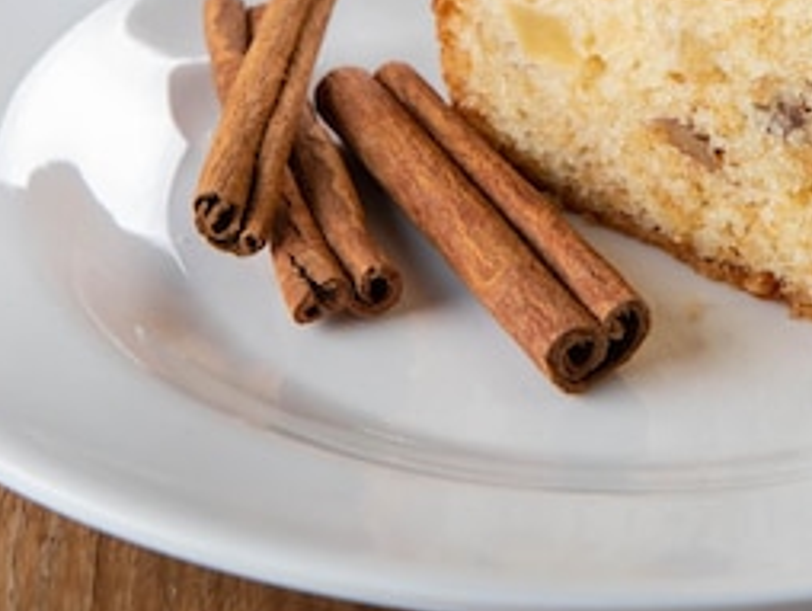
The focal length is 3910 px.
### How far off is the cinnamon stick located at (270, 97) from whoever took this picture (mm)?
502

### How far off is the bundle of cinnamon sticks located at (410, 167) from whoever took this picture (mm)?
499

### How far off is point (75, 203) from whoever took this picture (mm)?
487

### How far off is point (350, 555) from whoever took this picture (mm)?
414

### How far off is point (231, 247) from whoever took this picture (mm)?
483

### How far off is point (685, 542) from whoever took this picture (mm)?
425

